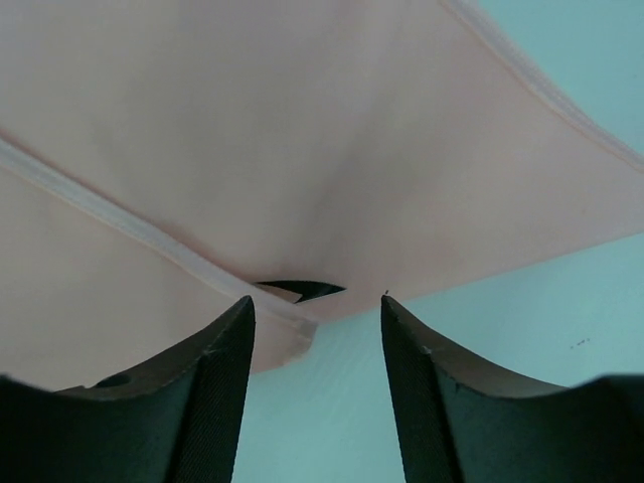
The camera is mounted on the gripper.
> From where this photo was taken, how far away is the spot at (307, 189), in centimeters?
Approx. 17.7 centimeters
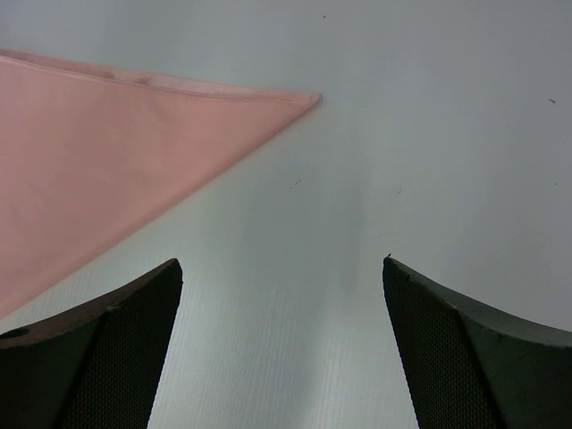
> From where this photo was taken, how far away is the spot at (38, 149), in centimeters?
Approx. 37.7 centimeters
